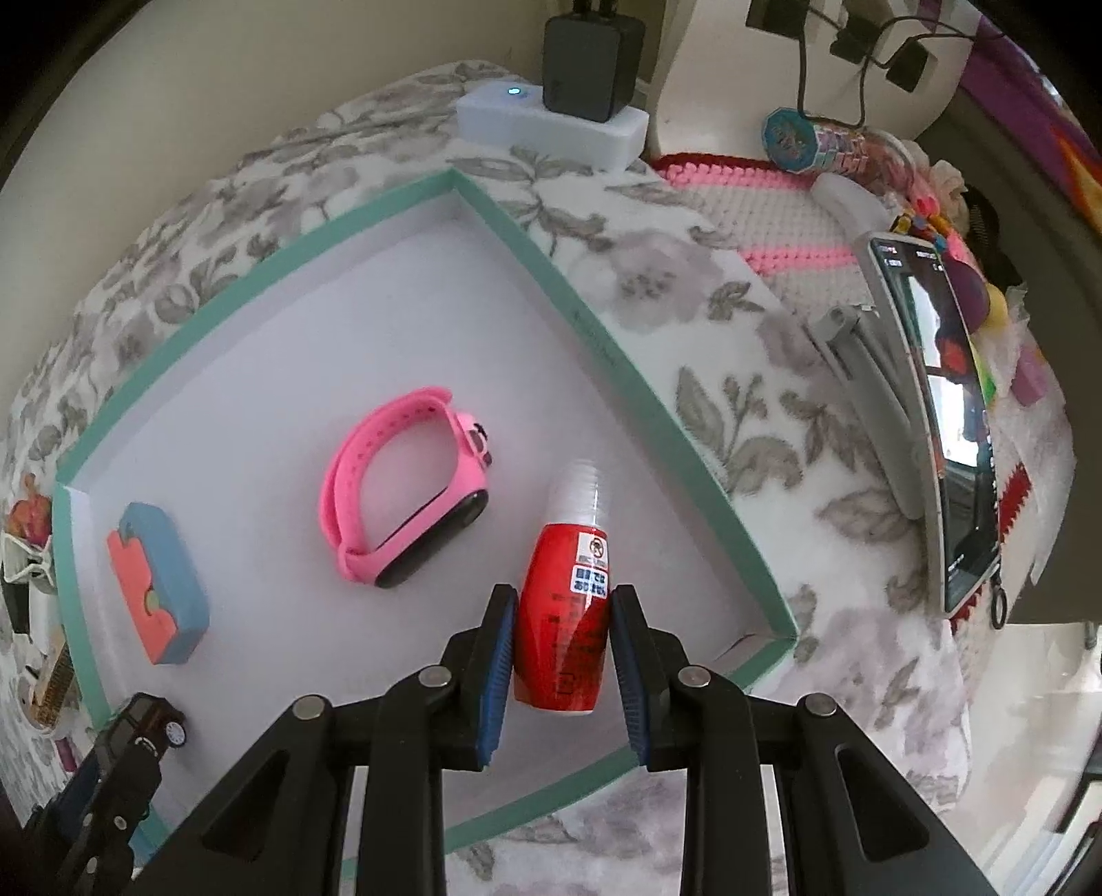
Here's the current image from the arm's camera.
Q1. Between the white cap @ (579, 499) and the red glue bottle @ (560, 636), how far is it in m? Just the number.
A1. 0.042

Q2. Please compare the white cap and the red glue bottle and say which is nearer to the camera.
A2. red glue bottle

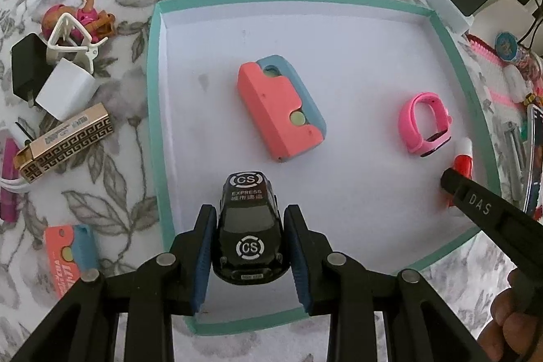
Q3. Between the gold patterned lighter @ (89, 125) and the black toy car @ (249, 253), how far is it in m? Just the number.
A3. 0.130

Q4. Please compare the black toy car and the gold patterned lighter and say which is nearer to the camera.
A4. black toy car

